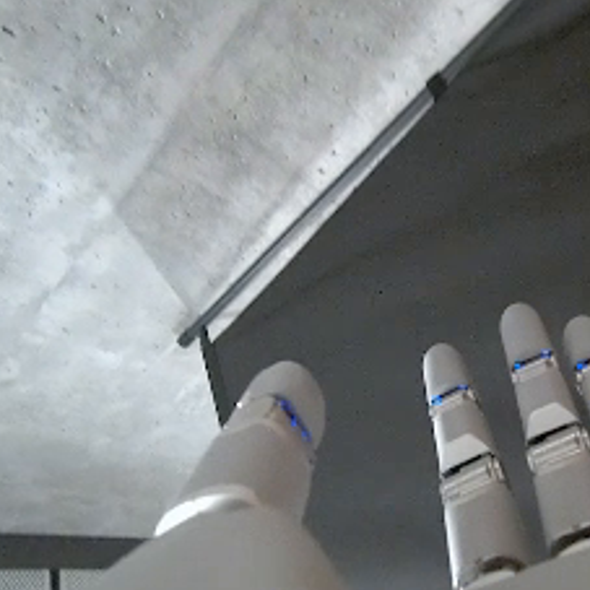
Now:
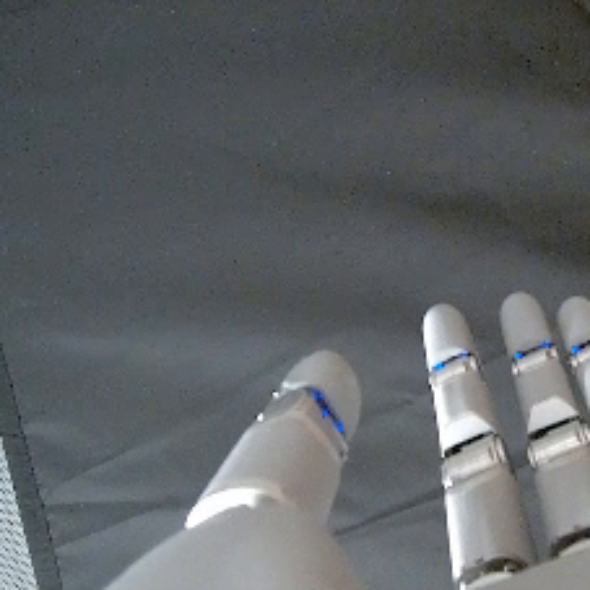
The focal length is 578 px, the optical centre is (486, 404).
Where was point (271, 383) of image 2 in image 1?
out of view
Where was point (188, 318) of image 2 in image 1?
[421, 556]
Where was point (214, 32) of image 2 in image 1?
[418, 296]
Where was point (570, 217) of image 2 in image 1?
out of view
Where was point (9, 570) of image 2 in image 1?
out of view
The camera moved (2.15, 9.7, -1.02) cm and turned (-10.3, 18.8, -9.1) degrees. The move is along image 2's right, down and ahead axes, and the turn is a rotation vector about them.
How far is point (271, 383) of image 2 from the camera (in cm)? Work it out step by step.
In image 1: out of view, so can't triangulate
Estimated depth ≈ 58.3 cm
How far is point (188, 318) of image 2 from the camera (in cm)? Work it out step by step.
In image 1: (421, 556)
Lens distortion: small, but non-square pixels can throw off triangulation
Estimated depth ≈ 61.2 cm
